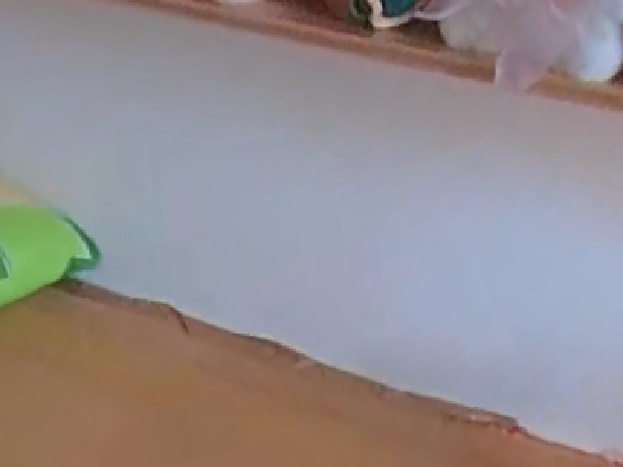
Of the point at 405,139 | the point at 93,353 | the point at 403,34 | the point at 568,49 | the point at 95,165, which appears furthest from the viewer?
the point at 95,165

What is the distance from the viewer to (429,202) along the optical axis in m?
1.017

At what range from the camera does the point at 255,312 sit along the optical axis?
1.238m

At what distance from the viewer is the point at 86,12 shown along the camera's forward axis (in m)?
0.888

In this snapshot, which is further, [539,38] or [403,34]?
[403,34]

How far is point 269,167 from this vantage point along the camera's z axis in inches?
41.02

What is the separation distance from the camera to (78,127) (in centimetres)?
110.4

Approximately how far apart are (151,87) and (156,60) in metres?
0.064

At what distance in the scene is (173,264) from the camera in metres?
1.269

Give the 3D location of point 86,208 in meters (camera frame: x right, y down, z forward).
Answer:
(-0.286, -0.032, 1.220)

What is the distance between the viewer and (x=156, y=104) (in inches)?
40.55

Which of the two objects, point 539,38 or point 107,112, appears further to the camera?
point 107,112

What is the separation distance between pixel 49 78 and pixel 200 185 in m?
0.211

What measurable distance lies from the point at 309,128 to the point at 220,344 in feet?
0.849

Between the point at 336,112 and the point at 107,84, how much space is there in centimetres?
26.1

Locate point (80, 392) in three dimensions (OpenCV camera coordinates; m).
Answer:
(-0.231, 0.159, 0.962)

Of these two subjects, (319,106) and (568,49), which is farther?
(319,106)

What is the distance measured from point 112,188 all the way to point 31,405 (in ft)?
1.143

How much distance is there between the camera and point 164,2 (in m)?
0.810

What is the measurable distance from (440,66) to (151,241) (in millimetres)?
581

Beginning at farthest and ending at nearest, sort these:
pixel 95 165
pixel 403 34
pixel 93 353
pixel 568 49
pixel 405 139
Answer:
pixel 95 165 > pixel 93 353 > pixel 405 139 > pixel 403 34 > pixel 568 49

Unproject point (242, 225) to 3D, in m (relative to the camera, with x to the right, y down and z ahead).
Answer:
(-0.083, -0.010, 1.149)

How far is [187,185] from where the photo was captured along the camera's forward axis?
1.146 metres
